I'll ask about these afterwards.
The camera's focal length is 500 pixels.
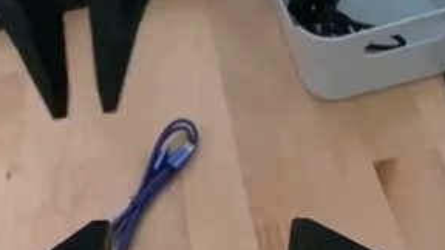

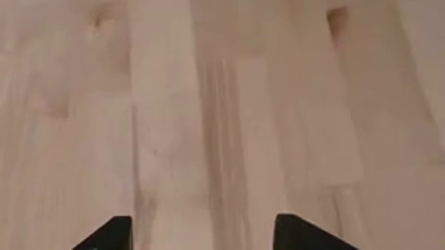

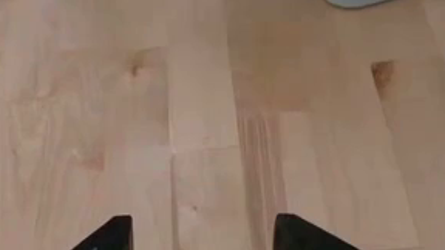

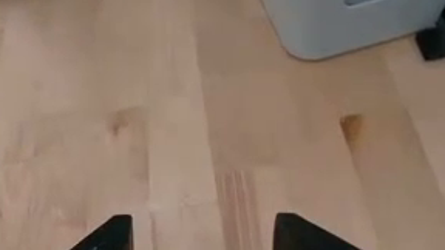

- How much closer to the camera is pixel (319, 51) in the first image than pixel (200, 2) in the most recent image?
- 107 millimeters.
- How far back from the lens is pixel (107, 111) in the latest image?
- 405 millimeters.
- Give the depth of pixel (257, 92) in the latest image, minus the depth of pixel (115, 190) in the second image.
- 83 millimeters.
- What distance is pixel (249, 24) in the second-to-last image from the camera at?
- 395 millimeters.
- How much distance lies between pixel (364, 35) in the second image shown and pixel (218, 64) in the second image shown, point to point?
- 99 millimeters.
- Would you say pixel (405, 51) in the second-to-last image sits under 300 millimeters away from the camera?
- No.
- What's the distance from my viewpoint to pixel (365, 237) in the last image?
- 318 millimeters.
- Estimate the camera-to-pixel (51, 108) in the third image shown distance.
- 372 millimeters.
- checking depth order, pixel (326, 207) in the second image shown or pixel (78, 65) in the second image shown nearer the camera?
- Pixel (326, 207) in the second image shown.
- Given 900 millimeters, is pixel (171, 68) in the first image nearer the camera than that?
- Yes.
